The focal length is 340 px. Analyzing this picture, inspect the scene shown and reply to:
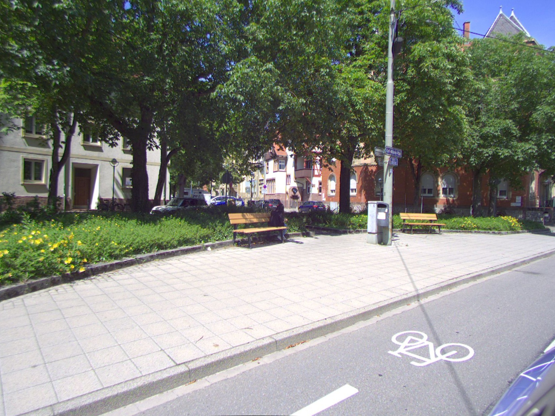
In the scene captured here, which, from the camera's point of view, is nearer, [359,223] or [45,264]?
[45,264]

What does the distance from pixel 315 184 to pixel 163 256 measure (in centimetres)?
4975

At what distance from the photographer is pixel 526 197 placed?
114 feet

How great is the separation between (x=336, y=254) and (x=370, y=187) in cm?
2941

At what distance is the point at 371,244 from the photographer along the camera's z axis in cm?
1080

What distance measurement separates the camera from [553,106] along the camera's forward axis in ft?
58.8

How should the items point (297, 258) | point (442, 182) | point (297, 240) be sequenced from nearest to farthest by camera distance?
point (297, 258) → point (297, 240) → point (442, 182)

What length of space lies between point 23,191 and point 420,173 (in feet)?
107

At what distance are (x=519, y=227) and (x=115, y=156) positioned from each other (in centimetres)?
2682

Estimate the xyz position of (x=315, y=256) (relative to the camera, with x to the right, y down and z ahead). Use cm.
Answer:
(88, 109, 818)

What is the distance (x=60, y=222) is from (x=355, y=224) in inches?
429

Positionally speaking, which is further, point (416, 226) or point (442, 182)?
point (442, 182)

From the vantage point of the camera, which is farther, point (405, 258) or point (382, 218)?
point (382, 218)

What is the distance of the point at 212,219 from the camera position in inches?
385

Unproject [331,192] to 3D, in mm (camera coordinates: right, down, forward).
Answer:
(6732, -1849, 43669)

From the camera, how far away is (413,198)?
36.8 metres

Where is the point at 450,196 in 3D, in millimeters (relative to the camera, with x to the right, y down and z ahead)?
(17631, -1198, 36434)

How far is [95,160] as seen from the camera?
25226mm

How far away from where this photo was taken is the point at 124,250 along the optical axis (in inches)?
243

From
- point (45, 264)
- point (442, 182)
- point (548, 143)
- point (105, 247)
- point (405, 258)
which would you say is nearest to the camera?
point (45, 264)

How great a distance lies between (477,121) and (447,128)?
582cm

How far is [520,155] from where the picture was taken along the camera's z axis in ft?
63.3

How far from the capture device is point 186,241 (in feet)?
25.8
